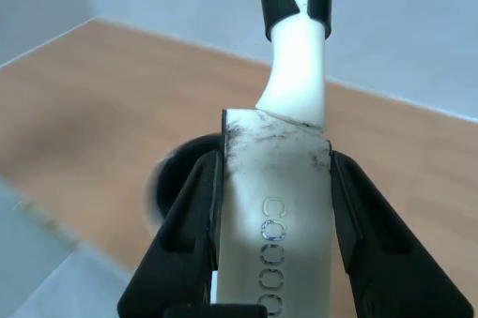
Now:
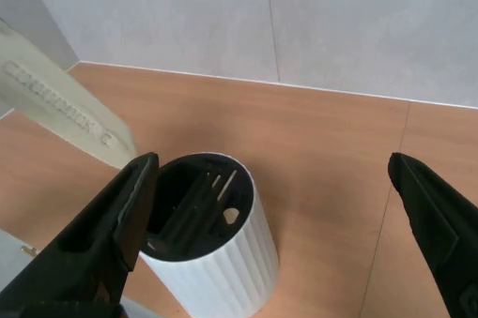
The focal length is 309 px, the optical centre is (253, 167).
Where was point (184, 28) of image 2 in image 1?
out of view
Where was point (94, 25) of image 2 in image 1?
out of view
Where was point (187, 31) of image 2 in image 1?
out of view
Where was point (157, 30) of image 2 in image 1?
out of view
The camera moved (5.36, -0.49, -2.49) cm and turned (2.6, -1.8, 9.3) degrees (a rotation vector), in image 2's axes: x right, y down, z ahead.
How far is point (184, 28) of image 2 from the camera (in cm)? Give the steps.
Match in image 1: out of view, so can't triangulate
Depth by eye ~ 73.1 cm
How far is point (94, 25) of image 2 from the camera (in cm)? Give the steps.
Match in image 1: out of view, so can't triangulate
Depth by eye ~ 87.5 cm
